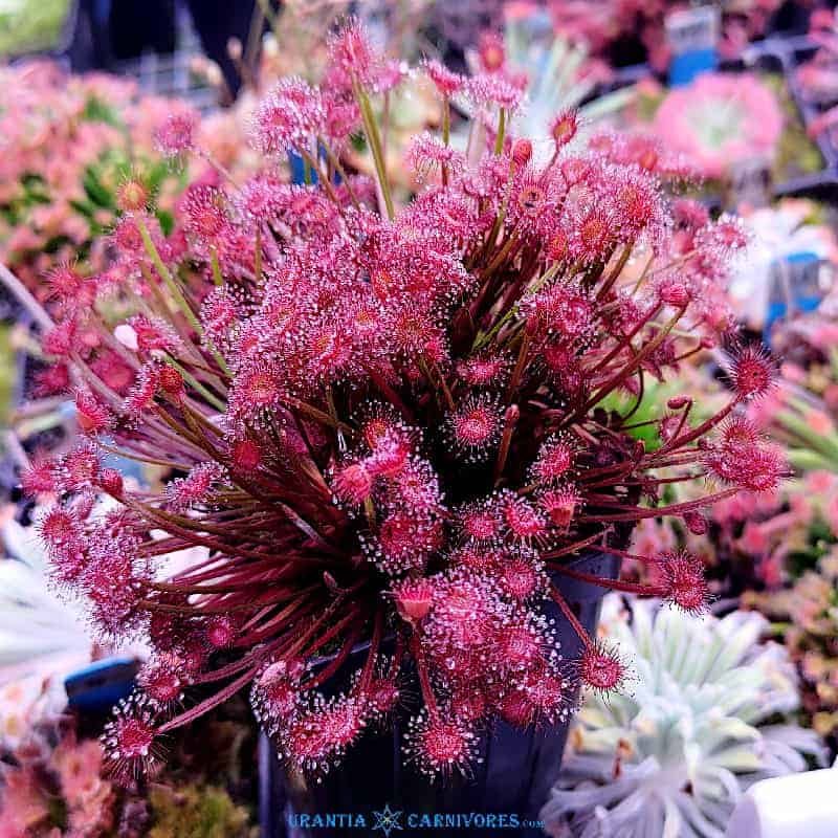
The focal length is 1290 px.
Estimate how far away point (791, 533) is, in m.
0.400
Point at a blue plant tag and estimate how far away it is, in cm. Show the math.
Location: (793, 288)
Endpoints: (765, 342), (812, 252)
Apparent span = √((812 - 765)² + (342 - 252)²) = 102 px
Actual span ≈ 3.5 cm
Distance = focal length × actual span / apparent span = 1290 × 3.5 / 102 = 44.3 cm
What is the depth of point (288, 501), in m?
0.289
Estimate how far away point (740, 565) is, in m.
0.404
